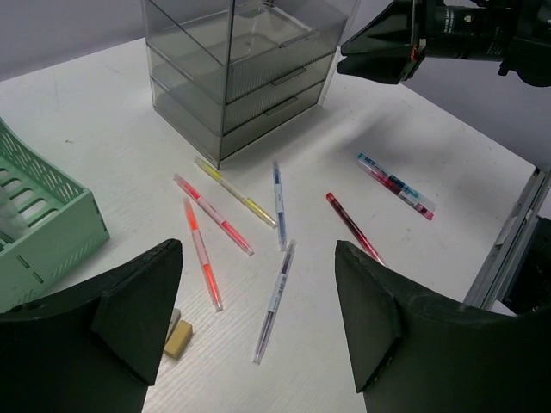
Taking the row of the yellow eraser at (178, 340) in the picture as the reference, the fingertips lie above it.
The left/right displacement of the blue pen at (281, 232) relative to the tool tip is 2.1 cm to the right.
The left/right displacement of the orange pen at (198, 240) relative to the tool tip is 8.2 cm to the left.
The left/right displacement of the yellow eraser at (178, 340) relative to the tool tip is 8.3 cm to the left.
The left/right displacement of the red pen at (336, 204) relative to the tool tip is 9.9 cm to the right.
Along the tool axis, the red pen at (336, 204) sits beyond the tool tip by 23.0 cm.
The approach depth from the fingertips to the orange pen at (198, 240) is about 15.0 cm.
